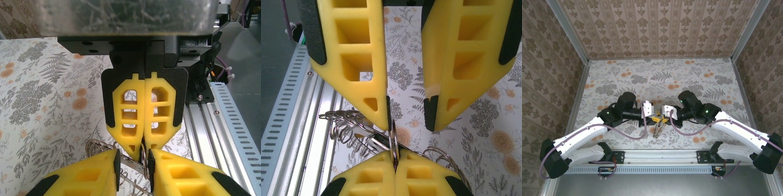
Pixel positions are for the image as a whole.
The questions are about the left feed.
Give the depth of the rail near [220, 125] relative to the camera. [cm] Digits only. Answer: 34.5
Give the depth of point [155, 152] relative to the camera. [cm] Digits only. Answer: 8.5
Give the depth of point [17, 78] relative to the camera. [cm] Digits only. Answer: 49.1
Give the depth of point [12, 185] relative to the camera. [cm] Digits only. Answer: 29.7
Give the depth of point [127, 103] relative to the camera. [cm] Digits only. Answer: 10.1
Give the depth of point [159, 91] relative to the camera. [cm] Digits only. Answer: 10.3
